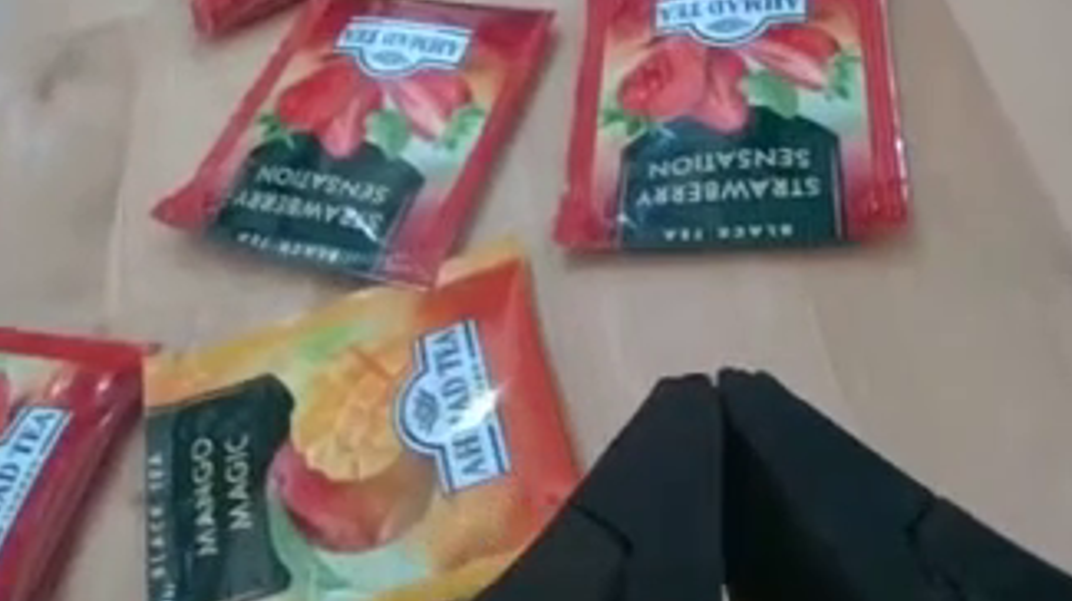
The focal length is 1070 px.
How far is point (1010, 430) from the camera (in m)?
0.17
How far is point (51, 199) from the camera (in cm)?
24.3
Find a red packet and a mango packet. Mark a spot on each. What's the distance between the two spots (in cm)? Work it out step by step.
Red packet: at (733, 140), depth ≈ 20.8 cm
Mango packet: at (357, 463), depth ≈ 18.5 cm
Difference in the image plane ≈ 8.9 cm
Depth difference = 20.8 - 18.5 = 2.3 cm
Straight-line distance = √(difference in the image plane² + depth difference²) = √(8.9² + 2.3²) = 9.2 cm
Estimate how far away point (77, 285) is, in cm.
22.5
